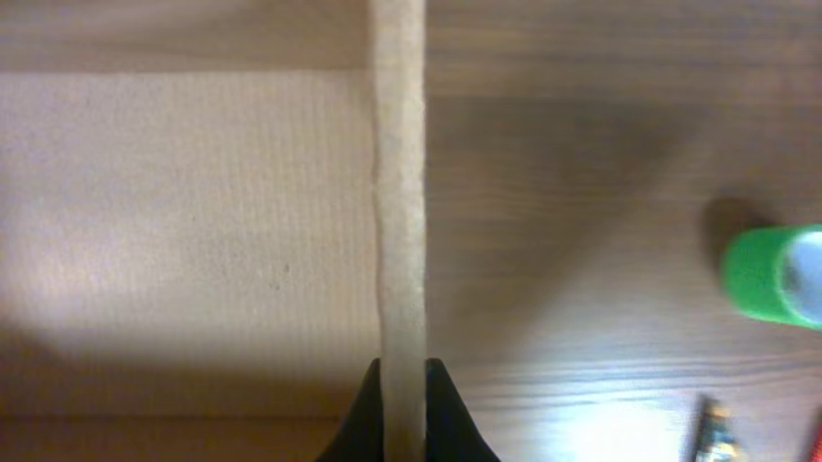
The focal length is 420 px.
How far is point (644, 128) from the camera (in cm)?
38.8
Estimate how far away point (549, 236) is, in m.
0.36
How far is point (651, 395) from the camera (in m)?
0.37
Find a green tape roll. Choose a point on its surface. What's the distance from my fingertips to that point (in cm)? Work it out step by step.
Where the fingertips would meet: pixel (409, 379), depth ≈ 9.5 cm
Green tape roll: pixel (772, 262), depth ≈ 35.0 cm
Ahead = object depth - fingertip depth = 35.0 - 9.5 = 25.5 cm
Right of the fingertips ≈ 30.6 cm
Down from the fingertips ≈ -0.8 cm
Straight-line distance = √(ahead² + right² + down²) = √(25.5² + 30.6² + (-0.8)²) = 39.8 cm
